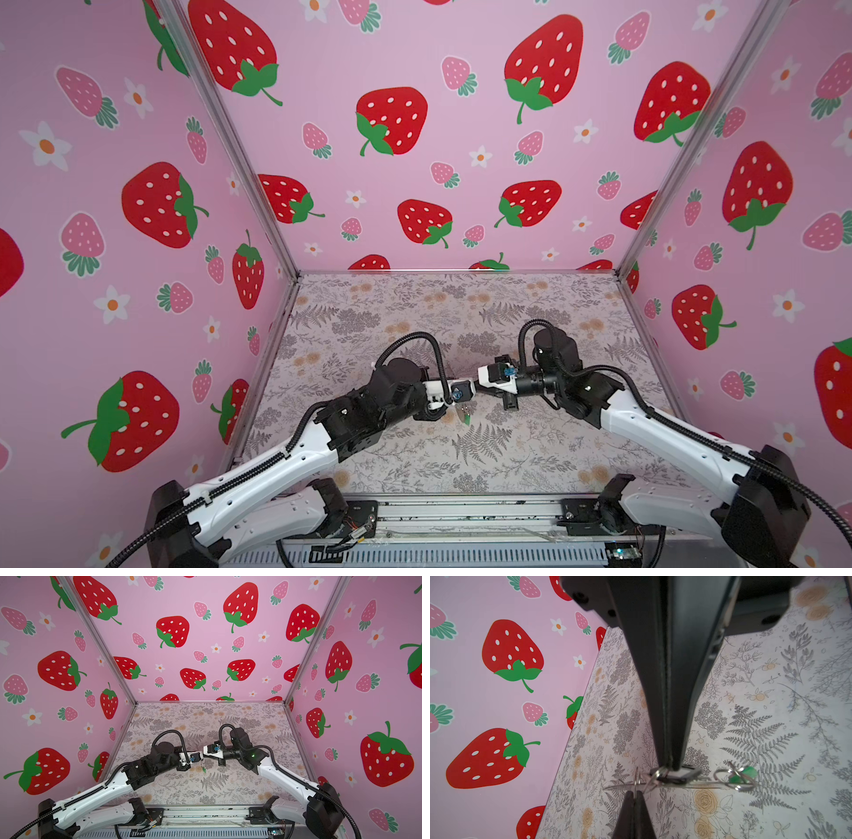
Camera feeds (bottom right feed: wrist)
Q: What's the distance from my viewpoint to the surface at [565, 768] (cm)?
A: 54.8 cm.
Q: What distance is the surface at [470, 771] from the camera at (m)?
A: 0.428 m.
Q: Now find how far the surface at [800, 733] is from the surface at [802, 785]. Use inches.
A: 2.6 in.
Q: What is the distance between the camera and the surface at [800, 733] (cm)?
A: 21.3 cm.
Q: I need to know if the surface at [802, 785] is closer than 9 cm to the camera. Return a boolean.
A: False
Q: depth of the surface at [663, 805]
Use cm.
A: 29.3 cm.
